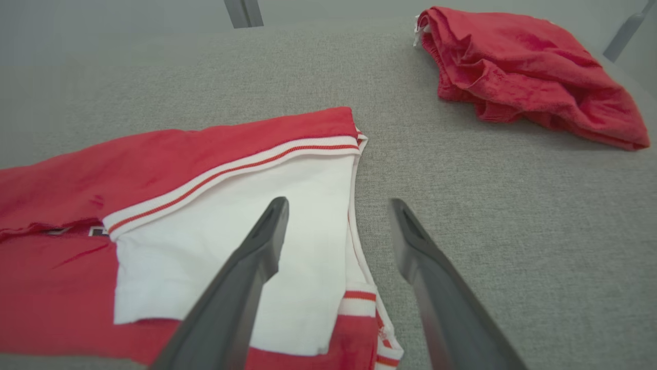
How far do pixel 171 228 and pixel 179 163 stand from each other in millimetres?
47

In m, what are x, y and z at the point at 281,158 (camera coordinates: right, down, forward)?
(-0.031, -0.018, 0.170)

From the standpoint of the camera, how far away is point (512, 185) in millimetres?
169

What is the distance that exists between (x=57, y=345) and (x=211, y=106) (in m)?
0.196

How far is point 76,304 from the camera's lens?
137mm

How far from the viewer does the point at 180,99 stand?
243mm

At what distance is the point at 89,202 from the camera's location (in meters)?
0.166

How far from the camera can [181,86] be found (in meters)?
0.257

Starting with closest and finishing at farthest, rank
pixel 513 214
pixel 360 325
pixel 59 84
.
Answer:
pixel 360 325 < pixel 513 214 < pixel 59 84

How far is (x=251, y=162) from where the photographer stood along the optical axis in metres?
0.170

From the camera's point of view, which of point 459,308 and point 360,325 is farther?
point 360,325

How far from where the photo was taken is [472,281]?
5.52 inches

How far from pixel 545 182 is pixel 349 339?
0.165 meters

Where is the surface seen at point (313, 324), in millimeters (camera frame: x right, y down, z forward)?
(-7, 69, 124)

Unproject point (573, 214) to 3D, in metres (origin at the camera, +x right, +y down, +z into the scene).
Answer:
(0.157, 0.019, 0.156)

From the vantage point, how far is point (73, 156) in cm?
17.8

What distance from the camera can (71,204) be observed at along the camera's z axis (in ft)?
0.548

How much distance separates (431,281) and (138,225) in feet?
0.550

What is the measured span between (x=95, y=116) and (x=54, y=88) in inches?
5.02

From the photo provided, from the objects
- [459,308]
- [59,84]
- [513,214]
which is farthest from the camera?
[59,84]

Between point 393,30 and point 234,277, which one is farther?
point 393,30

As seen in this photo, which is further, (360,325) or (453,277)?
(360,325)

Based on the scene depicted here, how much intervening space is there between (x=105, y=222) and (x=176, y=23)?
2.153 feet
